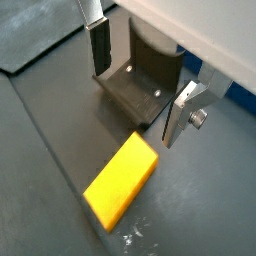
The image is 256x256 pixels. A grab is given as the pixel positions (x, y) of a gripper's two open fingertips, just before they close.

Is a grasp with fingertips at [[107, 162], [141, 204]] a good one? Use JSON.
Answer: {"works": true}

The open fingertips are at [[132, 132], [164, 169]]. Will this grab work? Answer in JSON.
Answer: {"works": false, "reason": "off_balance"}

